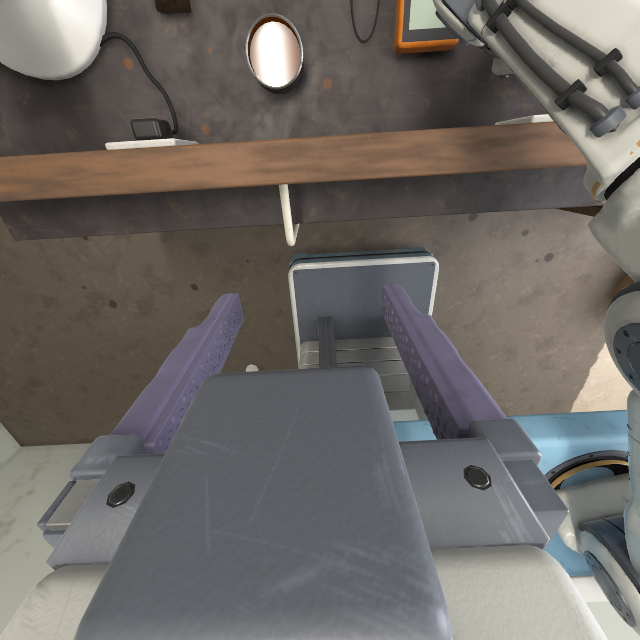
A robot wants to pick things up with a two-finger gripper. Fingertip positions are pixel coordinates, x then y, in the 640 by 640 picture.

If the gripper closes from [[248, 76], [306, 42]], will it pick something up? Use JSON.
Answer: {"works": true}

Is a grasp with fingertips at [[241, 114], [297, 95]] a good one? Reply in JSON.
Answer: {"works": false, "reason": "slips"}

